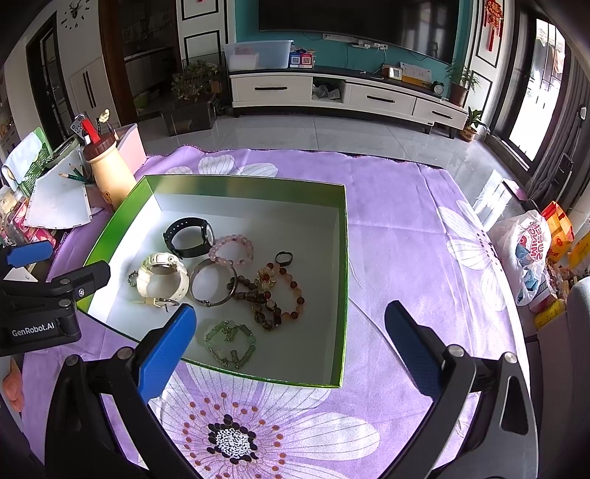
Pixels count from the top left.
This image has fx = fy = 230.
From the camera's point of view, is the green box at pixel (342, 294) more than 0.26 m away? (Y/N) N
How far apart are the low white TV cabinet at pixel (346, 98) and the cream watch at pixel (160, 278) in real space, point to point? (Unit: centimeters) approx 172.7 cm
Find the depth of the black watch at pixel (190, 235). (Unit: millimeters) About 290 mm.
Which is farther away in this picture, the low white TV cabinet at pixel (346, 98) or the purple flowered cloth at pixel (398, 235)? The farther one is the low white TV cabinet.
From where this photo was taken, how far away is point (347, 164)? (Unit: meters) That's 0.406 m.
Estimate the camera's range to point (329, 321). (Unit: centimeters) I'd estimate 22.1 cm.
